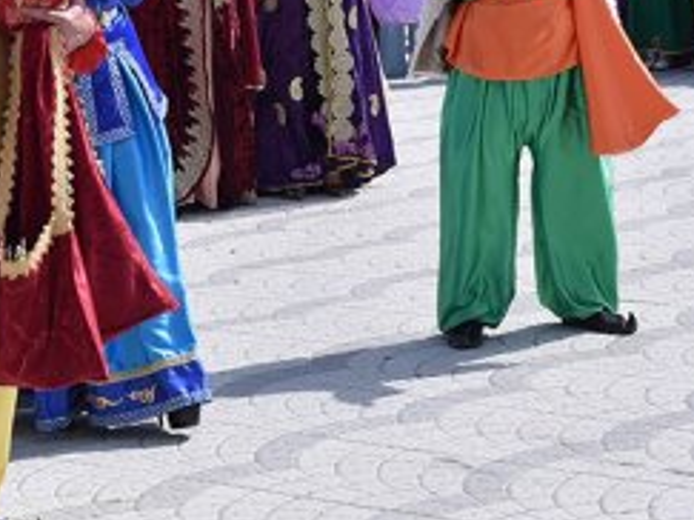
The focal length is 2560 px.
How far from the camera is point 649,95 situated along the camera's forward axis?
323 inches

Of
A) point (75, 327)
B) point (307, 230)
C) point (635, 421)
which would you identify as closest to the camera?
point (75, 327)

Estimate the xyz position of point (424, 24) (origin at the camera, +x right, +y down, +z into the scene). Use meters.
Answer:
(0.25, -0.77, 8.42)

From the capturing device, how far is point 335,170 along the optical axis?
1170cm

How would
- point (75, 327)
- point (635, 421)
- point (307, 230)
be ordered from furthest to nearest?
point (307, 230) > point (635, 421) > point (75, 327)

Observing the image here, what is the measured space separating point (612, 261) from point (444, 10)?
0.98m

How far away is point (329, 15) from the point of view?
11.8 m

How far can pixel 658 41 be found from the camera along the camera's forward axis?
17.1 m

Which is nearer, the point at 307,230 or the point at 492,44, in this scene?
the point at 492,44

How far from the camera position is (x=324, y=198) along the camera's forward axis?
11.7m

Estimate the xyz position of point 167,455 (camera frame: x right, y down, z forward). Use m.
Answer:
(-0.48, 0.53, 6.90)

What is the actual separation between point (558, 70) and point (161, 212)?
1.69 metres

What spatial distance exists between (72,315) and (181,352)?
4.57ft

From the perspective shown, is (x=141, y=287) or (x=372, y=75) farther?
(x=372, y=75)

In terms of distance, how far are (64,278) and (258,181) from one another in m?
5.91

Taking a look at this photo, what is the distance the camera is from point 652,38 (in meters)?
17.1

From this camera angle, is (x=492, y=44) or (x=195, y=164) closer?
(x=492, y=44)

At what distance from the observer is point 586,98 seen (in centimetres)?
823

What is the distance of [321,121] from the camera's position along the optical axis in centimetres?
1174

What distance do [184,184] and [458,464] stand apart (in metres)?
4.61

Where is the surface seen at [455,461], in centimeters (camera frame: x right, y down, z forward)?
(28, 52, 673)

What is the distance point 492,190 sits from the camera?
326 inches

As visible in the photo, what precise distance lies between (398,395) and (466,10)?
4.73ft
